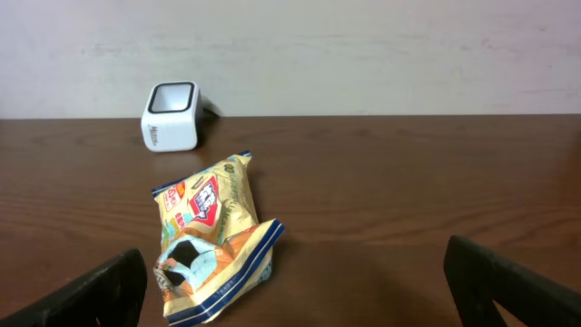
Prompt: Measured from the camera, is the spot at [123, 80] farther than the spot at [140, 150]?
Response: yes

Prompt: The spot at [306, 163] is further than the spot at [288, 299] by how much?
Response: about 18.4 cm

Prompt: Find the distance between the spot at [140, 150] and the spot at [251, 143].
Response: about 19.0 cm

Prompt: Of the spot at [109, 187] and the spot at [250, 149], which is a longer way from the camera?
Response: the spot at [250, 149]

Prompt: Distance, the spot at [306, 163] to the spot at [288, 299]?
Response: about 21.9 cm

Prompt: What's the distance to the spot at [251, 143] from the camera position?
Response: about 50.1 cm

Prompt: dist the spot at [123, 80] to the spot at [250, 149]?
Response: about 30.8 cm

